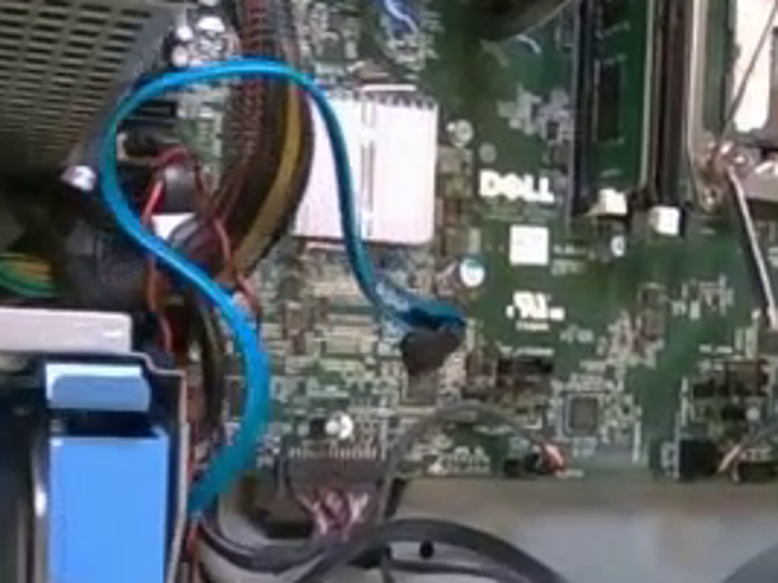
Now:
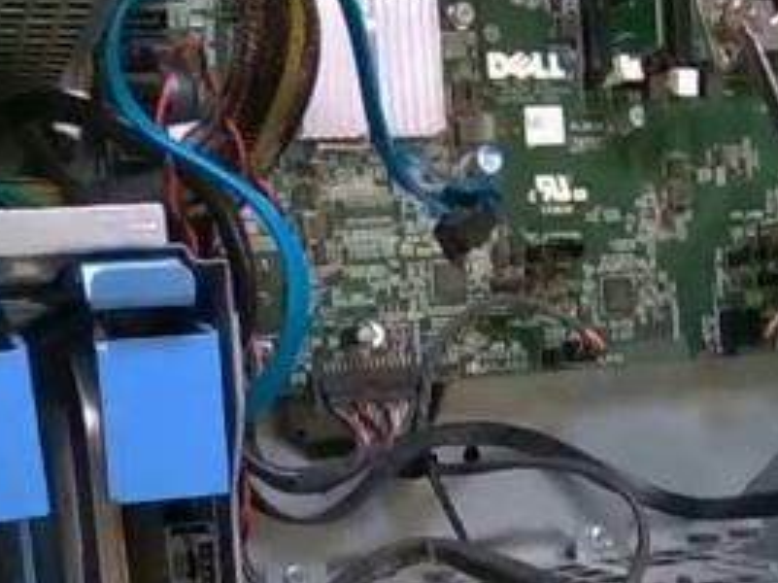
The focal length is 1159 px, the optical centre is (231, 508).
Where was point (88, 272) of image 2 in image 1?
[52, 373]
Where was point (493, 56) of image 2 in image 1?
[487, 175]
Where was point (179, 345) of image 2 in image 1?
[130, 446]
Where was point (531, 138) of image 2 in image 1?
[515, 256]
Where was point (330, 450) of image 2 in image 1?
[289, 532]
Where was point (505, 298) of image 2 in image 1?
[474, 405]
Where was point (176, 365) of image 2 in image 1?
[126, 465]
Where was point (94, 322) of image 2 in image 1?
[52, 417]
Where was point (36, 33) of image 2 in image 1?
[44, 121]
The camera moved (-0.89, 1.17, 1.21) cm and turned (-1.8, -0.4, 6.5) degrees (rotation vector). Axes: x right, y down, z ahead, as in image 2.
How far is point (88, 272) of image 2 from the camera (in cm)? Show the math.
Same point in image 1: (52, 373)
Lens distortion: small
With the camera's turn undone = (52, 373) rotated by (1.8, 0.4, -6.5) degrees = (43, 357)
Shift in y = 357 - 272 = 85 px
Pixels from centre = 357 - 508 = -151 px
Depth = (focal length * move down - pixels from centre * move ahead) / shift = (1159 * 1.17 - (-151) * 1.21) / 85 = (1356.03 - (-182.71)) / 85 = 1538.74 / 85 = 18.1 cm
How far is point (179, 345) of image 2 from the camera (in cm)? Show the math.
Same point in image 1: (130, 446)
Lens distortion: small
With the camera's turn undone = (130, 446) rotated by (1.8, 0.4, -6.5) degrees = (129, 421)
Shift in y = 421 - 345 = 76 px
Pixels from centre = 421 - 508 = -87 px
Depth = (focal length * move down - pixels from centre * move ahead) / shift = (1159 * 1.17 - (-87) * 1.21) / 76 = (1356.03 - (-105.27)) / 76 = 1461.3 / 76 = 19.2 cm
